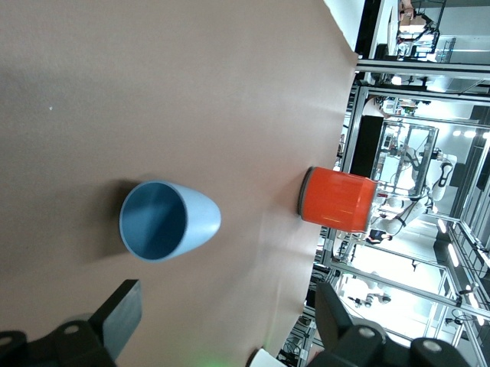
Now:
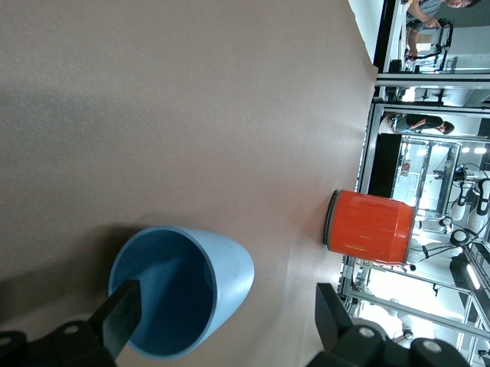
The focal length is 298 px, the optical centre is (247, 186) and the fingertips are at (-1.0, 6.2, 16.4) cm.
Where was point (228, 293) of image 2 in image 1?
[196, 227]
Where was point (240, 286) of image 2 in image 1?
[206, 226]
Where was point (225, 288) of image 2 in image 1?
[194, 223]
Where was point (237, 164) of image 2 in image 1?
[214, 140]
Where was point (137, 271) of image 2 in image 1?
[138, 212]
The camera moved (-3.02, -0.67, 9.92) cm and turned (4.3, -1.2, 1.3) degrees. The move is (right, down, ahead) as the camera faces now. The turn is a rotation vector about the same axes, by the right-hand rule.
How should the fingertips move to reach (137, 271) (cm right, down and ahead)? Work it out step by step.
Same point in image 1: (138, 212)
Lens distortion: small
Corrected for the turn = (138, 212) rotated by (-4.3, 1.2, -1.3) degrees = (145, 237)
Parallax in y = 237 - 271 = -34 px
Pixels from centre = 237 - 186 = 51 px
Depth = (focal length · move down - pixels from centre · move ahead) / parallax = (298 · (-0.67) - 51 · 9.92) / (-34) = (-199.66 - 505.92) / (-34) = -705.58 / (-34) = 20.8 cm
Right of the camera = (x - centre x) · depth / focal length = (137 - 247) · 20.8 / 298 = -7.7 cm
Down from the camera = (y - centre y) · depth / focal length = (271 - 186) · 20.8 / 298 = 5.9 cm
Offset = (right, down, depth) - fingertips = (-7.7, 5.9, 20.8) - (-1.0, 6.2, 16.4) = (-6.7, -0.3, 4.4) cm
Between the fingers? no
